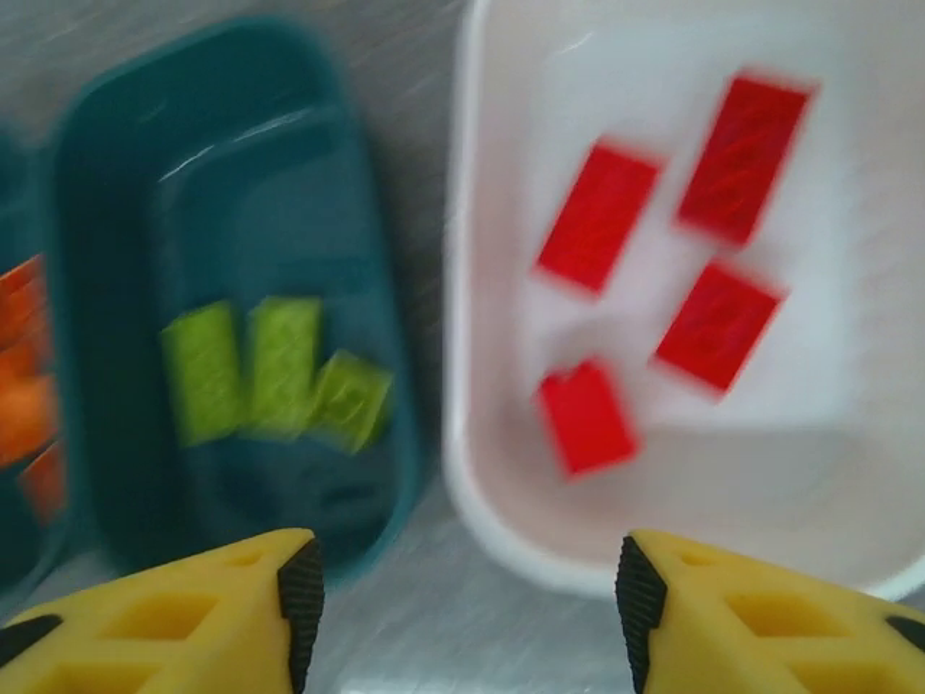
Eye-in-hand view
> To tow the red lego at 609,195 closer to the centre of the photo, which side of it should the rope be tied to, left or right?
left
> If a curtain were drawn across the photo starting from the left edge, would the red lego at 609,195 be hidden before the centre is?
no
